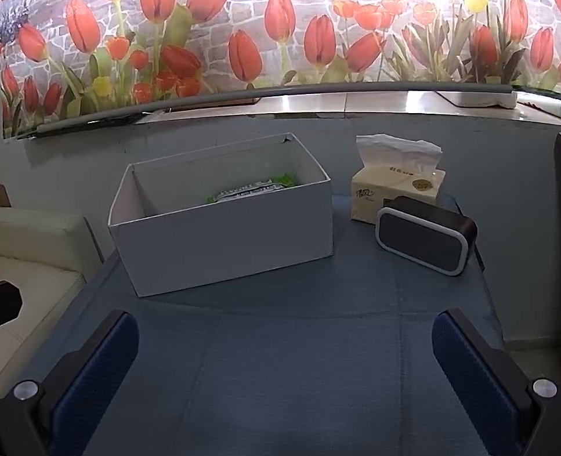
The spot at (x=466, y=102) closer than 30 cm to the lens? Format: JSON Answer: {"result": false}
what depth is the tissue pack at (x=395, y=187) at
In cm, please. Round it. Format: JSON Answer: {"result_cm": 50}
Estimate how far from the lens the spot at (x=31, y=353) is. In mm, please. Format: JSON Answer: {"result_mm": 732}
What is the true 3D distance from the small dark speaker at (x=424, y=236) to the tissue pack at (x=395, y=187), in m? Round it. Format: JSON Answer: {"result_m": 0.10}
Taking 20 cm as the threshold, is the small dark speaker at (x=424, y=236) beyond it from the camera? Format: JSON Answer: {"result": true}
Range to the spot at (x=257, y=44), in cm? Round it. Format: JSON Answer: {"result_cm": 60}
